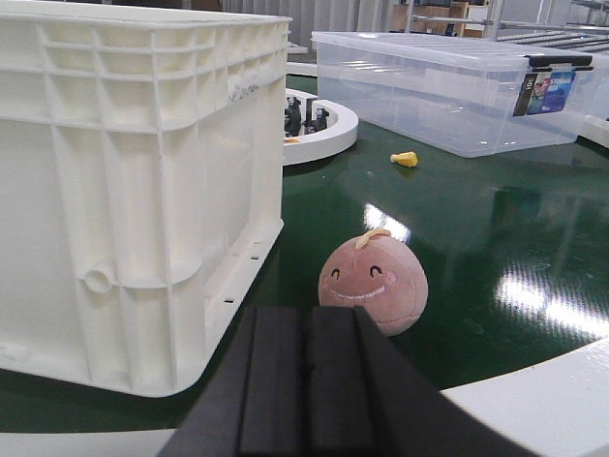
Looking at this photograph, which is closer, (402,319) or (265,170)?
(402,319)

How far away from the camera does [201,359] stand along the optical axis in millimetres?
316

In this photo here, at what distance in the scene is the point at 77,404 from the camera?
1.015ft

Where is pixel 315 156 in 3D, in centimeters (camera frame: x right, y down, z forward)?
(1.8, -11.8, 77.1)

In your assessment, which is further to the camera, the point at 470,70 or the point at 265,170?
the point at 470,70

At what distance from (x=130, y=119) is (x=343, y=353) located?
187 mm

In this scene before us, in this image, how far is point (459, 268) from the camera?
19.22 inches

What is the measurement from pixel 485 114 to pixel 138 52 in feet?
2.42

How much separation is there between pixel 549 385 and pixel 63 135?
0.34m

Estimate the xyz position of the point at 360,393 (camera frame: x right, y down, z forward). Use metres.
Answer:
(0.010, 0.029, 0.085)

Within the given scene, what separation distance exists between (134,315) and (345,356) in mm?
219

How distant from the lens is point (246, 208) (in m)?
0.49

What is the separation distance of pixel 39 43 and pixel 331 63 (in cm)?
101.7

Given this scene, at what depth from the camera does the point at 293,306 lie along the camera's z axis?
39.6 centimetres

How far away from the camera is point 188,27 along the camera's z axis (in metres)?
0.23

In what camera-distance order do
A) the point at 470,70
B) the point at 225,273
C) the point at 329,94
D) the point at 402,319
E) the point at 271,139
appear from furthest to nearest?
the point at 329,94 → the point at 470,70 → the point at 271,139 → the point at 225,273 → the point at 402,319

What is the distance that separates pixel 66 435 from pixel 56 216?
0.13 m

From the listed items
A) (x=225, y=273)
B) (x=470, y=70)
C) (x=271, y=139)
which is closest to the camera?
(x=225, y=273)

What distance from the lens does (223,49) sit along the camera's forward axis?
11.24 inches

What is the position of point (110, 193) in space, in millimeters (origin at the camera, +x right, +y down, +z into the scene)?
(-101, -18, 249)

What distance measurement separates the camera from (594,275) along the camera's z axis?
0.49 meters

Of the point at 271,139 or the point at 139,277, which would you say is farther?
the point at 271,139

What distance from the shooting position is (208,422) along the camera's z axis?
77 mm
